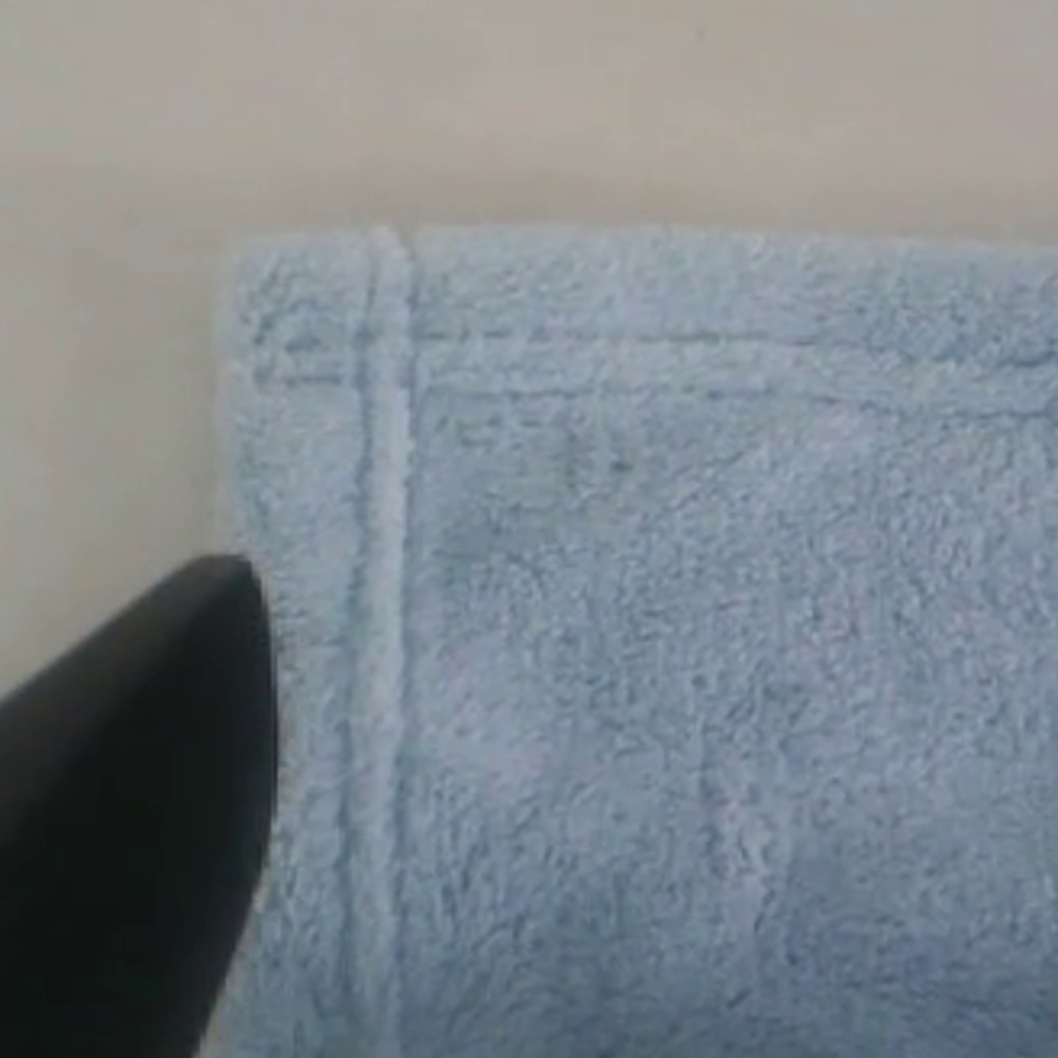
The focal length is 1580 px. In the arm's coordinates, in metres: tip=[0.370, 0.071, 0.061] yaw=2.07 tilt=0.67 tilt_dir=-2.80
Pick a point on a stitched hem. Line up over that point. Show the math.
Stitched hem: at (385, 582)
Spot straight below the gripper: (615, 764)
Error right in the picture ≈ -0.029 m
Error up in the picture ≈ 0.022 m
Picture right, in the arm's axes = (cos(yaw), sin(yaw)) = (cos(2.07), sin(2.07)) = (-0.479, 0.878)
Picture up, in the arm's axes = (-sin(yaw), cos(yaw)) = (-0.878, -0.479)
Move = error right × picture right + error up × picture up = -0.029 × (-0.479, 0.878) + 0.022 × (-0.878, -0.479) = (-0.005, -0.036) m
Goal = tip + move = (0.370, 0.071) + (-0.005, -0.036) = (0.365, 0.035) m
Distance to move = √((-0.005)² + (-0.036)²) = 0.036 m
Lined up before moving (within 0.02 m)? 0.036 ≥ 0.02, so no
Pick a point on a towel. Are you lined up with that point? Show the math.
Towel: at (788, 643)
Spot straight below the gripper: (615, 764)
Error right in the picture ≈ 0.022 m
Error up in the picture ≈ 0.014 m
Picture right, in the arm's axes = (cos(yaw), sin(yaw)) = (cos(2.07), sin(2.07)) = (-0.479, 0.878)
Picture up, in the arm's axes = (-sin(yaw), cos(yaw)) = (-0.878, -0.479)
Move = error right × picture right + error up × picture up = 0.022 × (-0.479, 0.878) + 0.014 × (-0.878, -0.479) = (-0.023, 0.013) m
Goal = tip + move = (0.370, 0.071) + (-0.023, 0.013) = (0.347, 0.084) m
Distance to move = √((-0.023)² + 0.013²) = 0.026 m
Lined up (within 0.02 m)? 0.026 ≥ 0.02, so no
